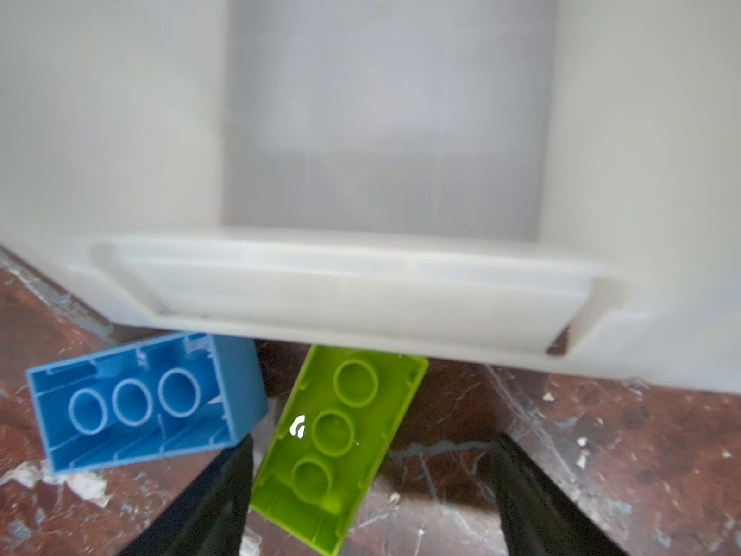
(1) Is the blue studded plastic brick located on the left relative to the gripper in this image?
[A] No [B] Yes
Solution: B
(2) How far ahead of your fingertips is the blue studded plastic brick, counting only the way the gripper faces (centimeters)?
Solution: 0.5 cm
(3) How much should the hand move in the plane normal to the approach direction to point right at the lime green lego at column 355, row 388 (centimeters)?
Solution: left by 0.4 cm and up by 1.9 cm
(4) Tell me the along-axis distance from the gripper's tips to the lime green lego. In centimeters, please.
Solution: 0.6 cm
(5) How far above or below the gripper's pointing line does the blue studded plastic brick sit in the in-hand camera (centimeters)?
Solution: up by 1.8 cm
